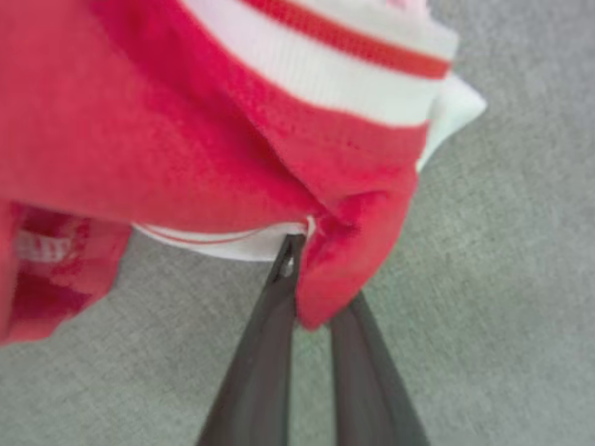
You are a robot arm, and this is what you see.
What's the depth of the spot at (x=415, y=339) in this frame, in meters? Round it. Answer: It's roughly 0.11 m from the lens.
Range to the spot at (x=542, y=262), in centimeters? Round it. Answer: Around 10 cm.
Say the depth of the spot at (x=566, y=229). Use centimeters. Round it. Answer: Looks like 10 cm.
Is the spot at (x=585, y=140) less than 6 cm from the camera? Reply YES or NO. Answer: NO
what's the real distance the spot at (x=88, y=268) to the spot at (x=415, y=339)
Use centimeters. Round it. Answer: That's roughly 11 cm.
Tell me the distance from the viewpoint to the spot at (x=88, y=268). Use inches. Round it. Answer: 3 in.
